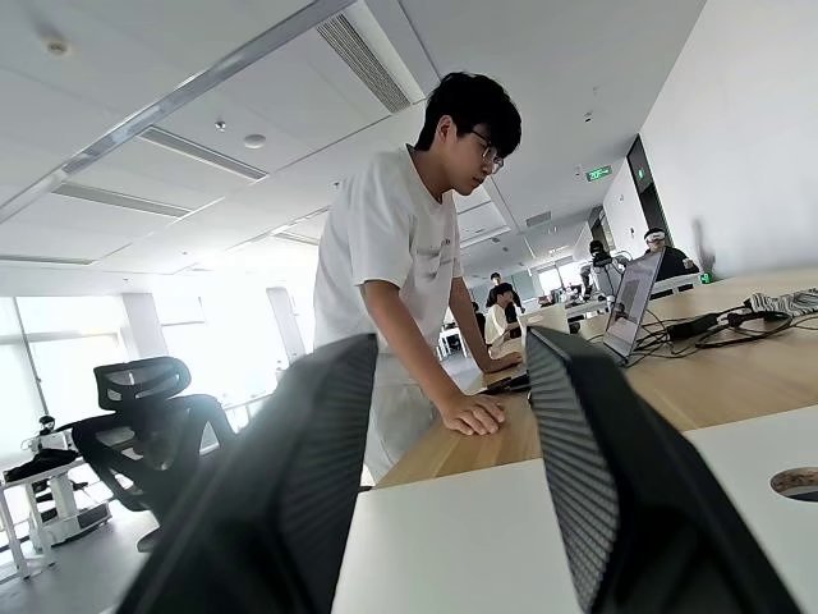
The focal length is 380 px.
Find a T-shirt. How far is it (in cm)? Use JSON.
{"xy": [387, 233], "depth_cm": 82.0}
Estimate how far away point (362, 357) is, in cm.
9.2
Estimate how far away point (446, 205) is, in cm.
96.2
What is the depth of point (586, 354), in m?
0.07
